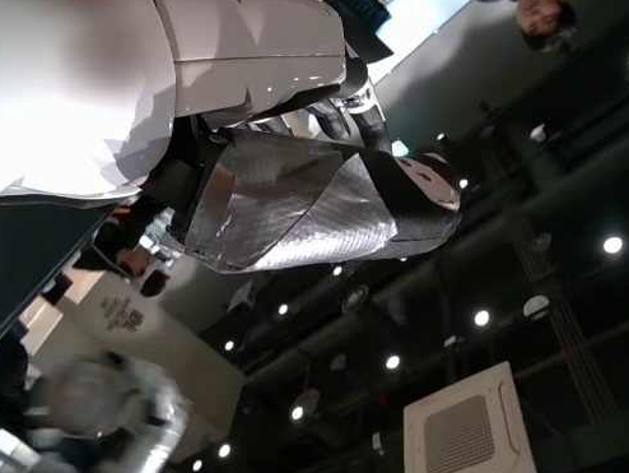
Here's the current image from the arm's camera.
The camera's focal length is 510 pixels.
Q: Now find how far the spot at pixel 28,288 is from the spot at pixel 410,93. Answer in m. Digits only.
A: 6.79
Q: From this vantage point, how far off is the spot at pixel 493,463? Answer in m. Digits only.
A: 3.13
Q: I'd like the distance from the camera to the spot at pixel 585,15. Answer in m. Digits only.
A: 6.01
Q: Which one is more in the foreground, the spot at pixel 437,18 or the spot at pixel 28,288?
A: spot at pixel 28,288
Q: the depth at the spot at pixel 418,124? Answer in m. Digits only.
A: 6.79
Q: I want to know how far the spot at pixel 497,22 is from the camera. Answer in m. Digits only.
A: 6.24
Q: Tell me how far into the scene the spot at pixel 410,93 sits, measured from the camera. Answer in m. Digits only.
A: 6.66
